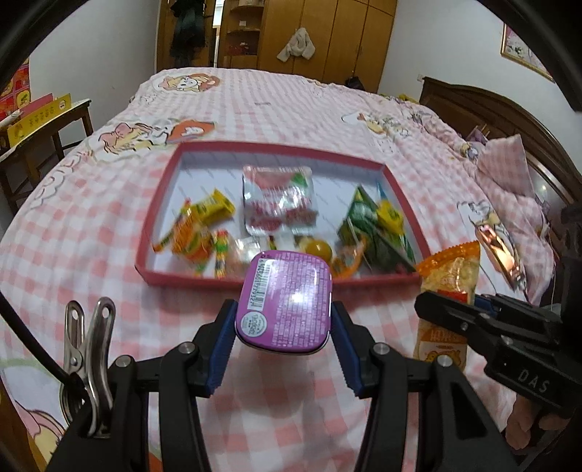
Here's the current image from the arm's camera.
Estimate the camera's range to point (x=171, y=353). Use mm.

71

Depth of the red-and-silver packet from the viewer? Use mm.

201

